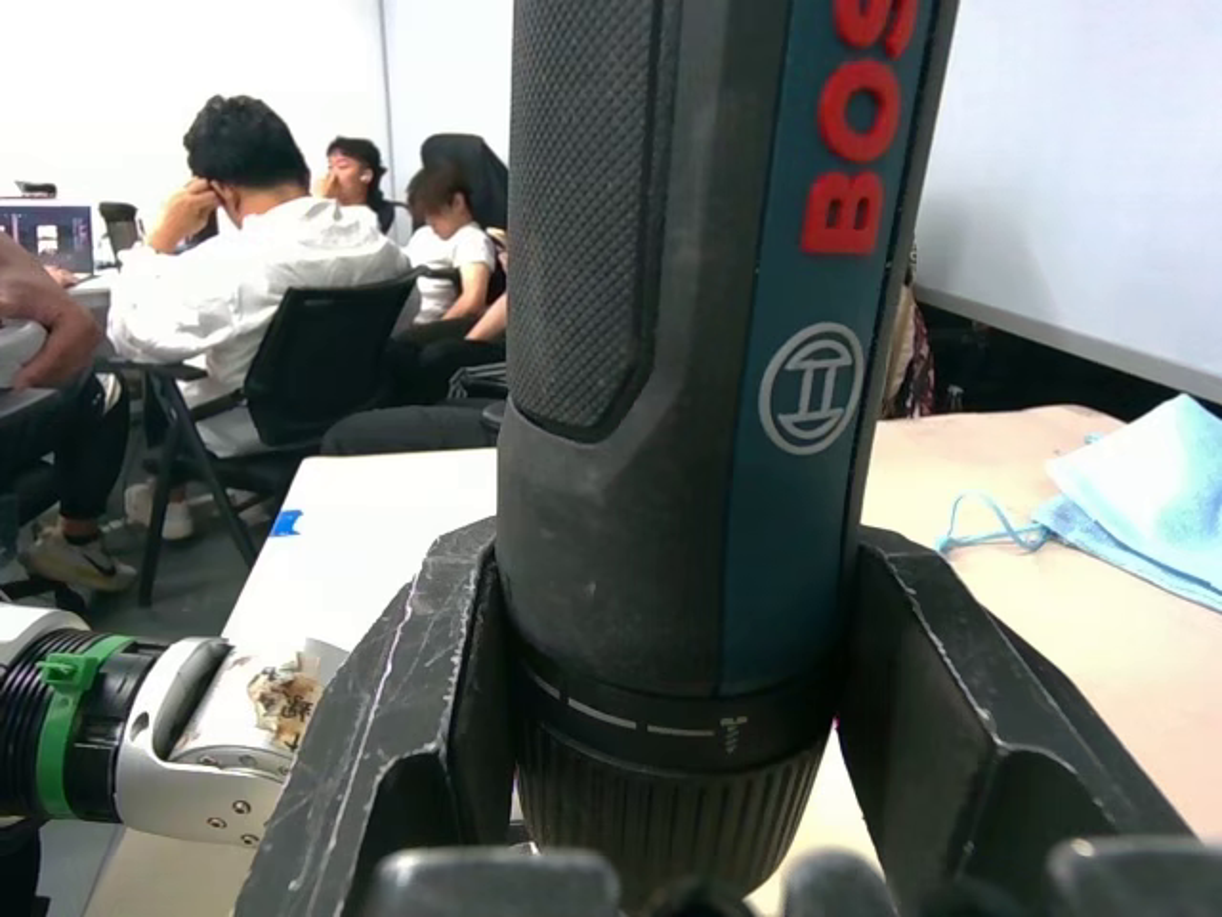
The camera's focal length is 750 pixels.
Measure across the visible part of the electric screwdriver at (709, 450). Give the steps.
Real size ≈ 3.4 cm
Edges: (499, 443), (867, 456)
Size in the image = √((867 - 499)² + (456 - 443)²) = 368 px
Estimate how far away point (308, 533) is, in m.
0.538
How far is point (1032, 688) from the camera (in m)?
0.061
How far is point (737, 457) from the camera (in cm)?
6.1
